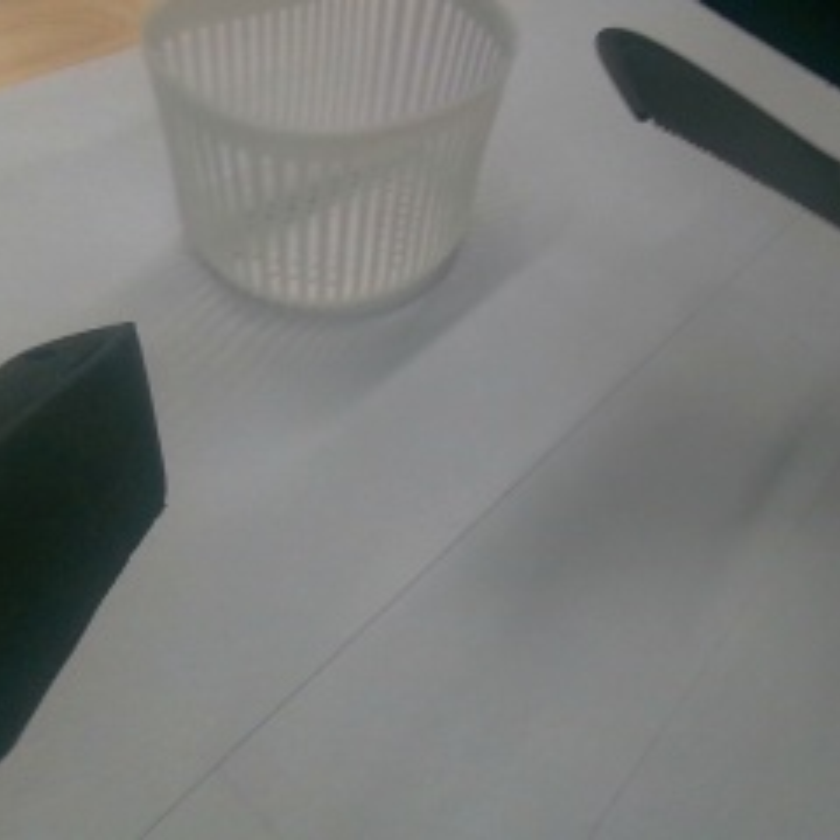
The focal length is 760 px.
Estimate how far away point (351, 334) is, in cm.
31.0
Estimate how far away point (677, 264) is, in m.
0.379
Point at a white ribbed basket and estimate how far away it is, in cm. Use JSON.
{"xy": [327, 96], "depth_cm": 33.4}
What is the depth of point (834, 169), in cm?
22.7
